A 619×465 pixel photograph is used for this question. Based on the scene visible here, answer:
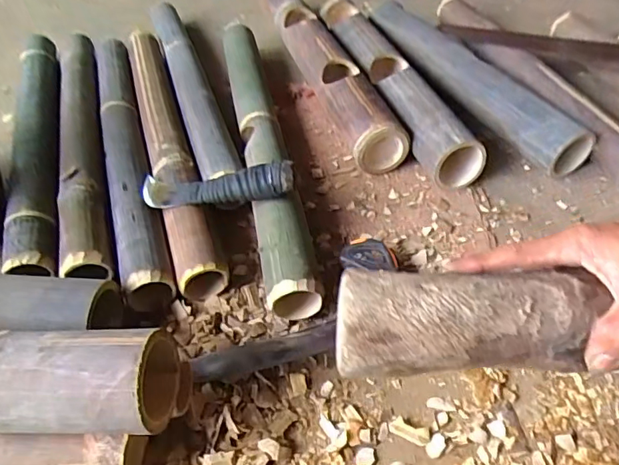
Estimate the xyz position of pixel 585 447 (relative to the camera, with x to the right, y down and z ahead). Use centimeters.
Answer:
(25.4, 19.8, 46.9)

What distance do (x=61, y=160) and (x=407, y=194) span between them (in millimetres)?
476

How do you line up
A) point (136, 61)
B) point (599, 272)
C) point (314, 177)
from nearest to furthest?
point (599, 272), point (314, 177), point (136, 61)

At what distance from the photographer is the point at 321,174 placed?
0.74 m

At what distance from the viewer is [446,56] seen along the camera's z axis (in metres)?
0.80

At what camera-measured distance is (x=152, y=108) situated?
2.573 feet

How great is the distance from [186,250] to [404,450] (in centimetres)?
30.9

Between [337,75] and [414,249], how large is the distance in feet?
1.09

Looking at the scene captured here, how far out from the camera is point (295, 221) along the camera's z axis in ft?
1.95

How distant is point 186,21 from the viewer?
1183 millimetres

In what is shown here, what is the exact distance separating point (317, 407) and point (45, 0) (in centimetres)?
129.3

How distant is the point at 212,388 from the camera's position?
0.52 meters

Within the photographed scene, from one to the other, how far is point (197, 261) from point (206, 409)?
0.15 meters

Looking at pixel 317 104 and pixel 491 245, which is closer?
pixel 491 245

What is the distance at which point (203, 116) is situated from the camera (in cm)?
76.2

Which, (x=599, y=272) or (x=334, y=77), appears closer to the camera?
(x=599, y=272)

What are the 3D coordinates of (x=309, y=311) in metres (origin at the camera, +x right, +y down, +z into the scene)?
(0.000, 0.087, 0.561)

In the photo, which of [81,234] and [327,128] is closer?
[81,234]

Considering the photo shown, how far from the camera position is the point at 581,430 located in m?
0.48

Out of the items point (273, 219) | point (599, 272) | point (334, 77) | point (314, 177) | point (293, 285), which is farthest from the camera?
point (334, 77)

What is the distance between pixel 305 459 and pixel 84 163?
18.81 inches

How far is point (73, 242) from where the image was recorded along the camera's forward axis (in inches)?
23.14

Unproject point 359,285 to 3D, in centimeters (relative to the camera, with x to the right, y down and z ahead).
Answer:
(3.1, 3.3, 31.6)
